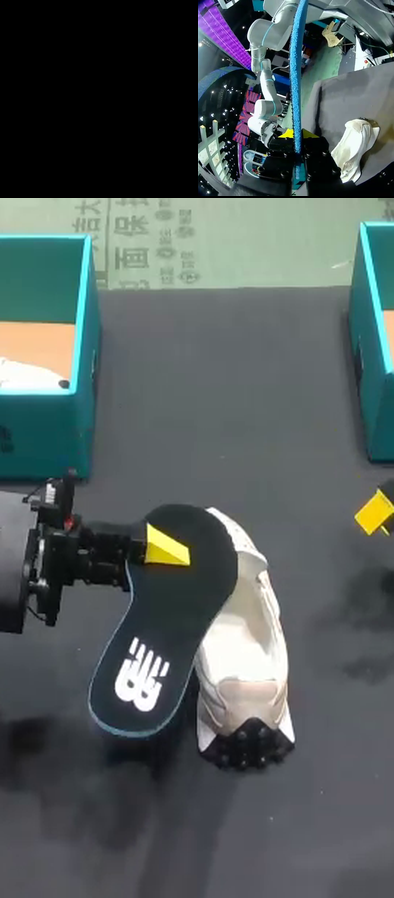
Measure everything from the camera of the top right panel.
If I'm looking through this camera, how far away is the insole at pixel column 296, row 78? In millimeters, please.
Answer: 60 mm
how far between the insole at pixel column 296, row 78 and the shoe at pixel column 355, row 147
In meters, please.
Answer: 0.237 m
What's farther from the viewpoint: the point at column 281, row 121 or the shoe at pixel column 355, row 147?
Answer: The point at column 281, row 121
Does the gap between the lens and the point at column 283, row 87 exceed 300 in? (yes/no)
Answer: No
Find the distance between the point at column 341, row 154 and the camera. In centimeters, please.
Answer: 20.0 cm
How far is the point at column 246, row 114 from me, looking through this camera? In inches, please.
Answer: 237.0 in
